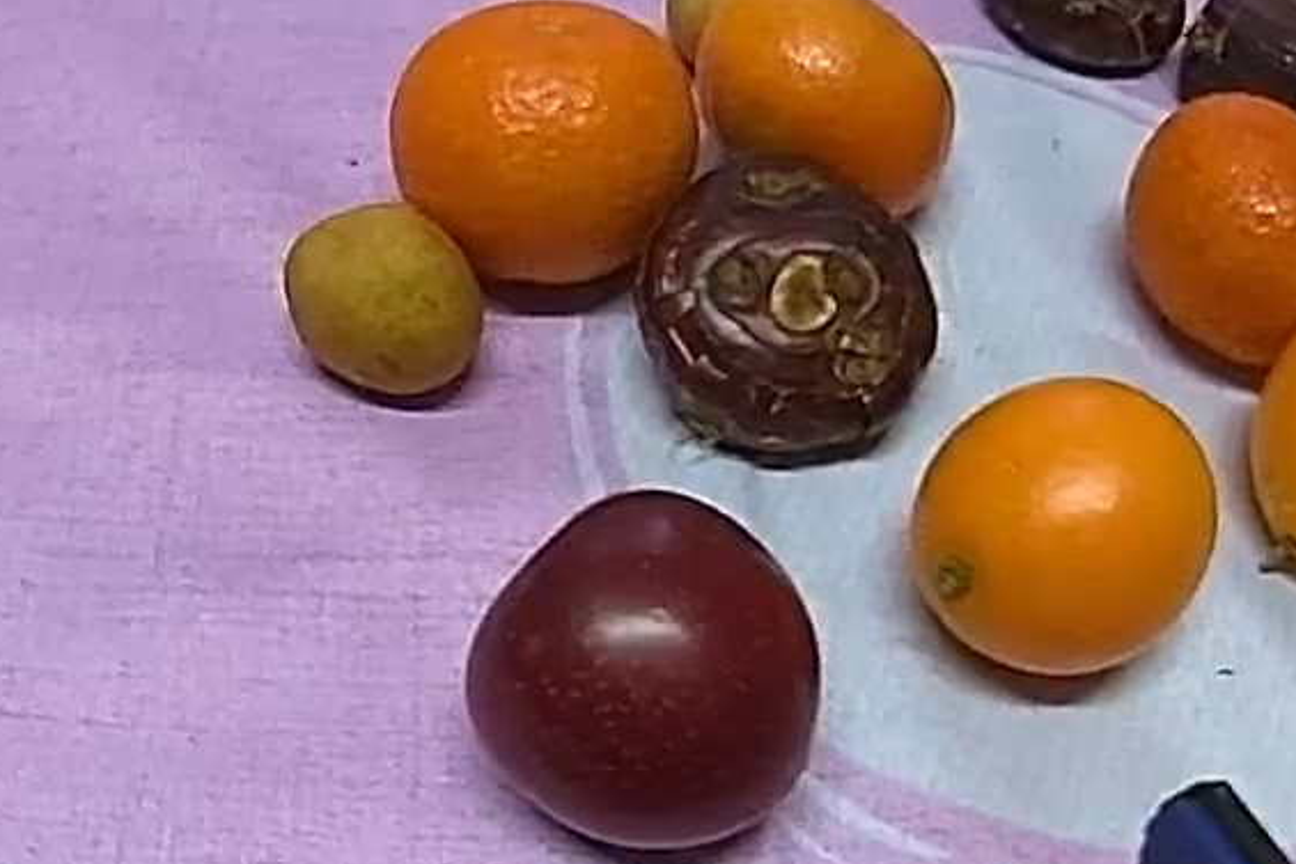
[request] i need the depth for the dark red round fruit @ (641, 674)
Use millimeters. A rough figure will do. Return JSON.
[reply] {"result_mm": 143}
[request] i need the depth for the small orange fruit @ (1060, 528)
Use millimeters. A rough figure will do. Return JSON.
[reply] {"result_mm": 157}
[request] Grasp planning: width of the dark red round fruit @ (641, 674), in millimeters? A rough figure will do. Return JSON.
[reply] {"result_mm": 38}
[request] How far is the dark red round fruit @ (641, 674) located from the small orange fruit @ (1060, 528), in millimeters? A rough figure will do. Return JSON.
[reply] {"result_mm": 54}
